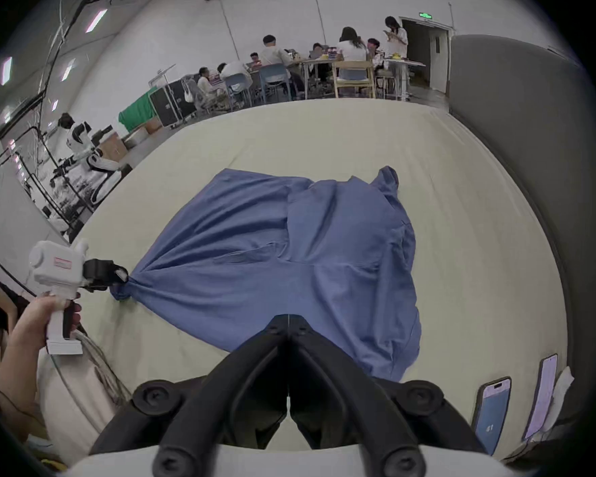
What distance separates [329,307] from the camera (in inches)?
9.65

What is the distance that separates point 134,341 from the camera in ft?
0.797

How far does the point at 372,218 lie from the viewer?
0.315 m

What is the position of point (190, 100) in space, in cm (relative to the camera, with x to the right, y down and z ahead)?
(-202.7, -266.9, 266.9)

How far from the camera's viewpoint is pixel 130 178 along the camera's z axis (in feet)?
2.711

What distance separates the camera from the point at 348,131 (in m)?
0.592

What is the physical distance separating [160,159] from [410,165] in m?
1.173

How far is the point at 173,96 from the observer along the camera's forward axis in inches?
131.47

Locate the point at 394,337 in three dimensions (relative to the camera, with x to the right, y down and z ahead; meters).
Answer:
(0.124, 0.125, 0.205)

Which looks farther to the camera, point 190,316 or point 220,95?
point 220,95

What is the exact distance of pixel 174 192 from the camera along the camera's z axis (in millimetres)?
535

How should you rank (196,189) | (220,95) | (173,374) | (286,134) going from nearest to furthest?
1. (173,374)
2. (196,189)
3. (286,134)
4. (220,95)

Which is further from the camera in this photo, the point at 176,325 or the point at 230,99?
the point at 230,99

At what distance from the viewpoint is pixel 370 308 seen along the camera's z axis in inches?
9.45

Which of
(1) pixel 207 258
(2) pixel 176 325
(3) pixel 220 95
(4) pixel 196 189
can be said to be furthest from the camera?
(3) pixel 220 95

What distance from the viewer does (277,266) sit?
0.307 metres

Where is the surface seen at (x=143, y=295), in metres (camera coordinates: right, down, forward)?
(-0.322, 0.120, 0.304)

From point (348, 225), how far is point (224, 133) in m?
0.834

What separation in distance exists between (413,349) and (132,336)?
47.8 cm

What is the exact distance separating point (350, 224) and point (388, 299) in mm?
137

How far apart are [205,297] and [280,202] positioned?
0.777 ft

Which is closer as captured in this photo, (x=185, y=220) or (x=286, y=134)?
(x=185, y=220)

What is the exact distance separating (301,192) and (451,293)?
0.338 metres
